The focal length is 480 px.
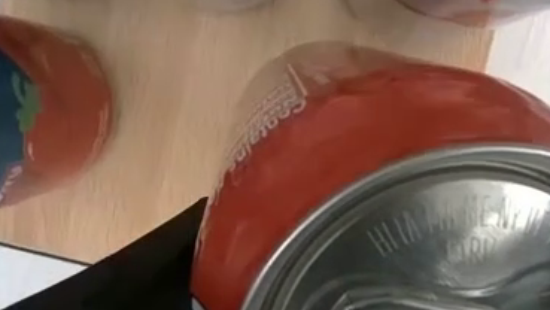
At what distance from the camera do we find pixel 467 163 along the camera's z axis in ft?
0.196

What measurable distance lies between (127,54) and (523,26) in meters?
0.185

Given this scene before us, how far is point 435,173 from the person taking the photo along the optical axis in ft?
0.198

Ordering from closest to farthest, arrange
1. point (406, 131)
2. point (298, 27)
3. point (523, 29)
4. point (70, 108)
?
point (406, 131), point (70, 108), point (298, 27), point (523, 29)

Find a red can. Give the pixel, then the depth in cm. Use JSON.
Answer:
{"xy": [438, 231], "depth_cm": 6.3}

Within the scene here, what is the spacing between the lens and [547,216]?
0.203 feet

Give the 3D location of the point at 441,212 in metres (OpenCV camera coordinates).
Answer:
(0.022, 0.008, 0.062)

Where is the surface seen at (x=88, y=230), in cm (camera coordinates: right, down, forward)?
(-7.6, 3.1, 20.8)

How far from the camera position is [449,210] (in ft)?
0.203

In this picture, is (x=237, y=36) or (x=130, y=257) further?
(x=237, y=36)

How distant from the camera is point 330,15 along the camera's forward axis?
188mm

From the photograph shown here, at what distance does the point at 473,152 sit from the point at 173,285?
0.050 meters

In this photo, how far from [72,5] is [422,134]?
0.177 meters

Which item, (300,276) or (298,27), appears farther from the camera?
(298,27)

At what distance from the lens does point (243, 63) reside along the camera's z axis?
194 millimetres

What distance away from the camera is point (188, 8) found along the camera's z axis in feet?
0.635

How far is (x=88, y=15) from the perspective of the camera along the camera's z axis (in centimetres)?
19.7

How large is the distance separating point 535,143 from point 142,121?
0.167m
